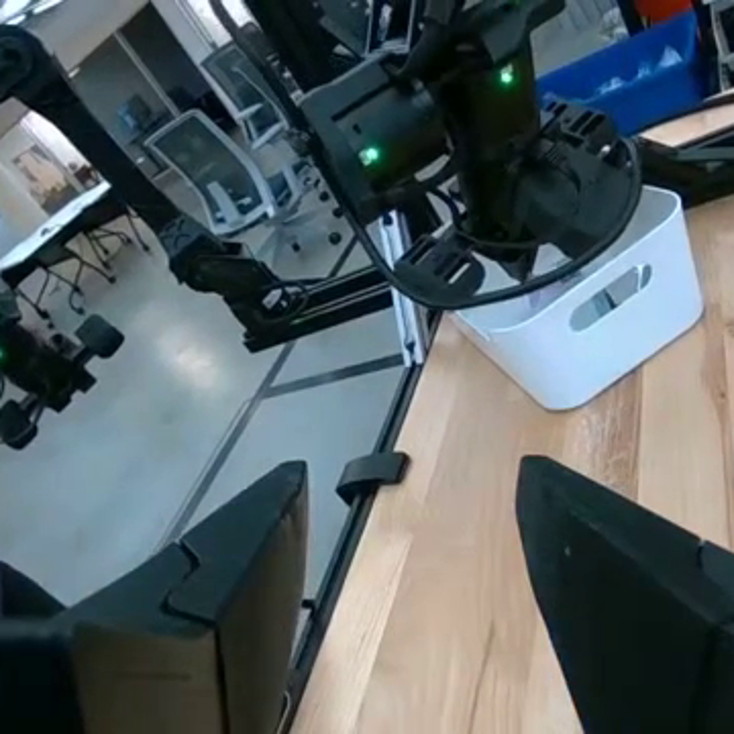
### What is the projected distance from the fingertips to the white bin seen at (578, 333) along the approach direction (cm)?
28.3

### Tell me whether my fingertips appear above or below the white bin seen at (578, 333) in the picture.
below

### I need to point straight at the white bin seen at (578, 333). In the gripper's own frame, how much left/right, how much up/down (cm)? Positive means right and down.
(12.7, 6.2)

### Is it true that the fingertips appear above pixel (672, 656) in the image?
yes

